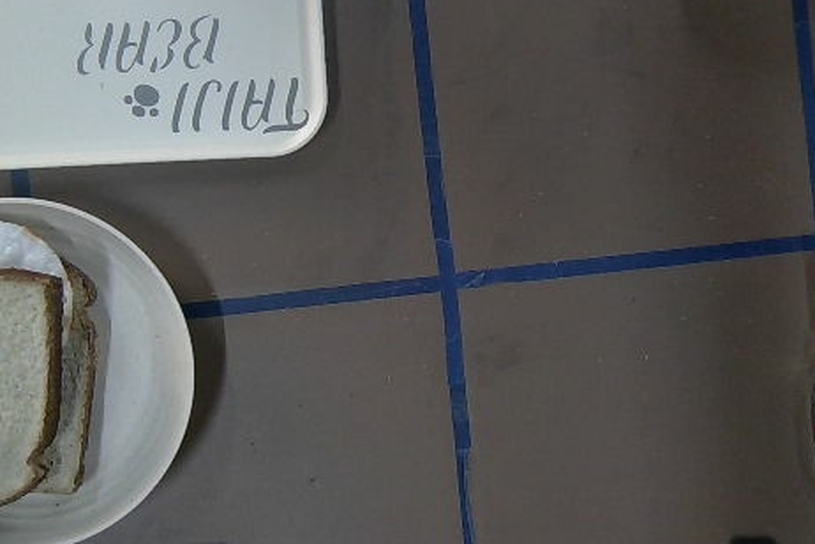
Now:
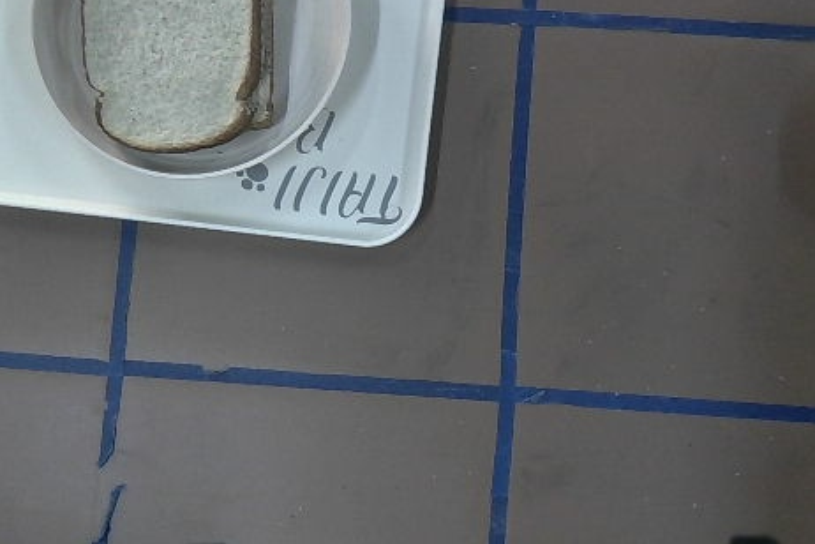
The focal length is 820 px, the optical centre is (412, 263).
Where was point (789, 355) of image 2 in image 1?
[716, 195]
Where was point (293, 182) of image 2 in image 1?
[188, 101]
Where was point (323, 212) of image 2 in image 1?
[226, 128]
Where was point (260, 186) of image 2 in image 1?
[153, 111]
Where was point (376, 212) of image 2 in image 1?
[282, 119]
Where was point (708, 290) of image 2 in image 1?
[630, 144]
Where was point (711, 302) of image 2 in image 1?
[635, 156]
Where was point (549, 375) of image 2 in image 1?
[487, 256]
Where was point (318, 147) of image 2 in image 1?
[208, 59]
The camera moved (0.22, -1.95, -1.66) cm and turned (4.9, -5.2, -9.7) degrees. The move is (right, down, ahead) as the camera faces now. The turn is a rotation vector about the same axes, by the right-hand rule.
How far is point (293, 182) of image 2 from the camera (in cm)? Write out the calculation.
In image 1: (188, 101)
Lens distortion: small
Without the rotation = (188, 101) rotated by (-4.9, 5.2, 9.7) degrees = (292, 147)
Parallax in y = 147 - 182 = -35 px
Pixels from centre = 147 - 263 = -116 px
Depth = (focal length * move down - pixels from centre * move ahead) / parallax = (820 * (-1.95) - (-116) * (-1.66)) / (-35) = (-1599 - 192.56) / (-35) = -1791.56 / (-35) = 51.2 cm
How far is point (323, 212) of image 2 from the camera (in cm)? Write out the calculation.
In image 1: (226, 128)
Lens distortion: small
Without the rotation = (226, 128) rotated by (-4.9, 5.2, 9.7) degrees = (323, 178)
Parallax in y = 178 - 212 = -34 px
Pixels from centre = 178 - 263 = -85 px
Depth = (focal length * move down - pixels from centre * move ahead) / parallax = (820 * (-1.95) - (-85) * (-1.66)) / (-34) = (-1599 - 141.1) / (-34) = -1740.1 / (-34) = 51.2 cm
